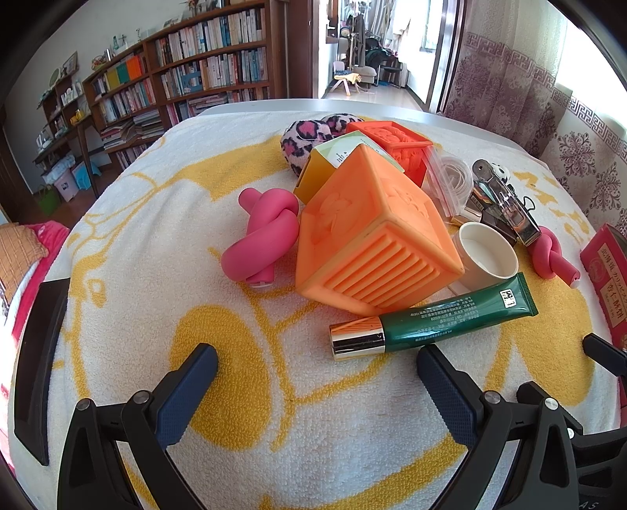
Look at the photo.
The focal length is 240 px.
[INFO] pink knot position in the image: 262,235
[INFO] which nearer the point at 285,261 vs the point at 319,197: point at 319,197
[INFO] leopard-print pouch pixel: 309,137
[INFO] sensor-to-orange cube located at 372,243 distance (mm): 77
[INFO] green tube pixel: 431,318
